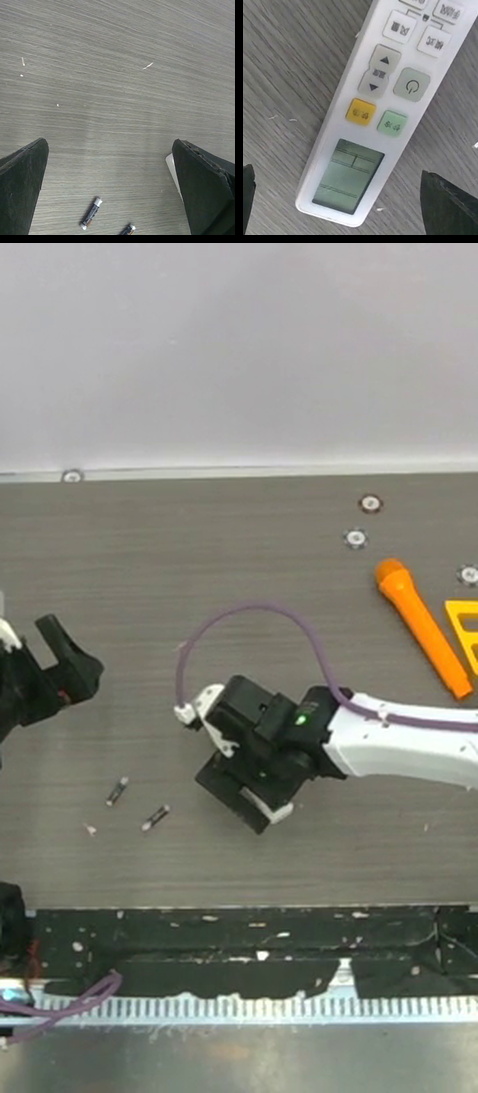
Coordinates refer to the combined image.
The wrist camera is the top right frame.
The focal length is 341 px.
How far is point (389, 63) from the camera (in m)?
0.13
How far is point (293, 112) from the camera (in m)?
0.16
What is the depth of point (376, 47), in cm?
12.5
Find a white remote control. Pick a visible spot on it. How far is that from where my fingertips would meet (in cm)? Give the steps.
Where the fingertips would meet: pixel (335, 176), depth ~ 14.9 cm
White remote control: pixel (400, 66), depth ~ 12.8 cm
Forward = object depth - fingertip depth = 12.8 - 14.9 = -2.1 cm
Right of the fingertips ~ 2.5 cm
Down from the fingertips ~ -4.4 cm
Straight-line distance = sqrt(forward**2 + right**2 + down**2) = sqrt((-2.1)**2 + 2.5**2 + (-4.4)**2) = 5.5 cm
